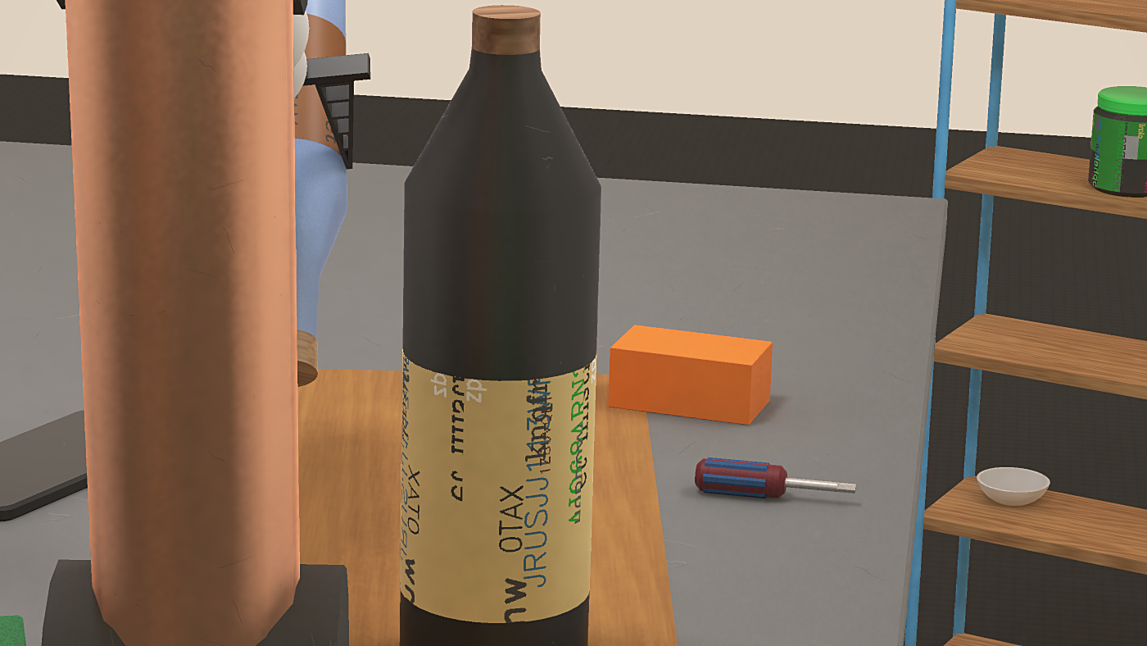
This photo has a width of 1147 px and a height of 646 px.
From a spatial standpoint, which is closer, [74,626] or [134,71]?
[134,71]

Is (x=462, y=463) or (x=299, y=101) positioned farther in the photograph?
(x=299, y=101)

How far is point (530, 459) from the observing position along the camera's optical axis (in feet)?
4.576

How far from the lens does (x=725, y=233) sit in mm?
2202

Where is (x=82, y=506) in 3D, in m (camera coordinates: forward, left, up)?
(1.656, 0.259, -0.097)

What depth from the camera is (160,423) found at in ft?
3.553

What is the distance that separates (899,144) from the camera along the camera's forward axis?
5.900 meters

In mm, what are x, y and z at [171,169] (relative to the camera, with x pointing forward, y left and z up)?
(1040, 133, 51)

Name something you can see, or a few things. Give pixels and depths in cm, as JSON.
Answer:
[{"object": "screwdriver", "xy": [754, 479], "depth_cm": 168.6}, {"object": "bottle", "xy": [499, 358], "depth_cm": 137.8}]

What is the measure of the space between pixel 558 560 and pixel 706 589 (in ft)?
0.554

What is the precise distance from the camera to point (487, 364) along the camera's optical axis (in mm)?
1379

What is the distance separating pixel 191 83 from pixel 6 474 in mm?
691

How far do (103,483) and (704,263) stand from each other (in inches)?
41.55

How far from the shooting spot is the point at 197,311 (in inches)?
41.91

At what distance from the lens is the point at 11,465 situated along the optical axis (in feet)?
5.543

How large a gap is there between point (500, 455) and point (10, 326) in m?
0.647

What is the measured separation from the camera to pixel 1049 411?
4.427 m

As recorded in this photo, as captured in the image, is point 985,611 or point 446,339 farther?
point 985,611
